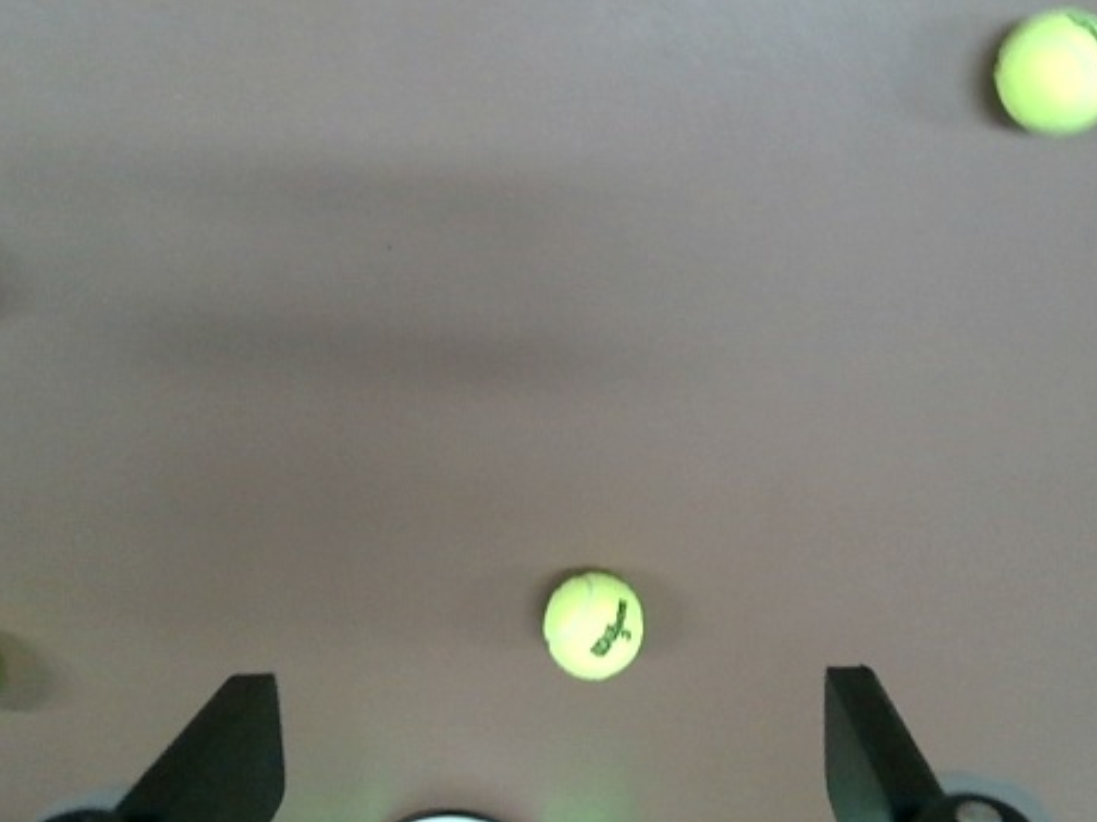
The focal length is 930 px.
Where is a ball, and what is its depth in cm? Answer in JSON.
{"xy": [1057, 72], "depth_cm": 50.6}
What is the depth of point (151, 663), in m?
0.678
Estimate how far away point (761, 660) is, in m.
0.680
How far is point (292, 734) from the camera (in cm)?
69.7
